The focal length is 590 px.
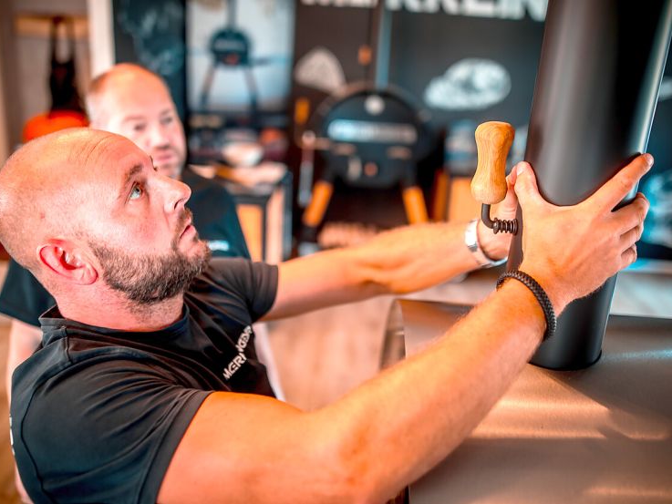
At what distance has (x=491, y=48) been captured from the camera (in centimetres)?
447

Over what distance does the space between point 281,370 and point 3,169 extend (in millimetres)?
2294

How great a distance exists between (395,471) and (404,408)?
7 cm

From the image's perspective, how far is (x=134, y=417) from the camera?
0.80m

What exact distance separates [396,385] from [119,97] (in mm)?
1347

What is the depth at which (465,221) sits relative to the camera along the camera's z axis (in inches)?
47.0

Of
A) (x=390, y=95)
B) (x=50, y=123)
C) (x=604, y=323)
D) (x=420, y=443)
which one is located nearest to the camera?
(x=420, y=443)

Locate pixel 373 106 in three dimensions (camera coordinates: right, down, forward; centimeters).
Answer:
(27, -105, 423)

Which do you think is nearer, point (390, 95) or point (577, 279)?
point (577, 279)

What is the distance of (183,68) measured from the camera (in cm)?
458

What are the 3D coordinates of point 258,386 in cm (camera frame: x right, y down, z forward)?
(-16, 28, 121)

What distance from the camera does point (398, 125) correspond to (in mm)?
4263

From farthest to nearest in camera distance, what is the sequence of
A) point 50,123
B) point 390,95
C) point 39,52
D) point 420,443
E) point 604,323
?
point 39,52, point 390,95, point 50,123, point 604,323, point 420,443

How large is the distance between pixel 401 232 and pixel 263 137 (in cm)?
362

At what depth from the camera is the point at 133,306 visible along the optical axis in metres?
1.03

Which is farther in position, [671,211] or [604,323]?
[671,211]

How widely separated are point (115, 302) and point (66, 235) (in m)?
0.14

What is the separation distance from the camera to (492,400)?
71cm

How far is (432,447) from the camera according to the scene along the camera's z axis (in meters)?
0.68

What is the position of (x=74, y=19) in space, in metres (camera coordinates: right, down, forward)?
(-2.16, -1.92, 4.88)

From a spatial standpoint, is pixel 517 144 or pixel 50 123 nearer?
pixel 50 123

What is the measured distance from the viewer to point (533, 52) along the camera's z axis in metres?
4.46

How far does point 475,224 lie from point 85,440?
0.76 m
